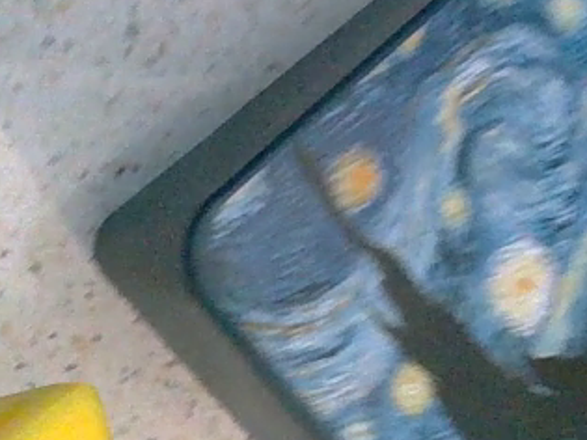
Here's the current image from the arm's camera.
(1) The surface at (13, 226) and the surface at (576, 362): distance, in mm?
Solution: 146
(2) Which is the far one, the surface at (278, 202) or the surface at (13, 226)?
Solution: surface at (13, 226)
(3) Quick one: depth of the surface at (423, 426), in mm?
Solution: 159
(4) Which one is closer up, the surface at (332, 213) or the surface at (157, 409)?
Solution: surface at (332, 213)
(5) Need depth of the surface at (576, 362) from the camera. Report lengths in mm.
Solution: 183
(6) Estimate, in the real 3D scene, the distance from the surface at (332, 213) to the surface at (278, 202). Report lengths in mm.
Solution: 12
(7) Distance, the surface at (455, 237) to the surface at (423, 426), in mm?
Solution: 42
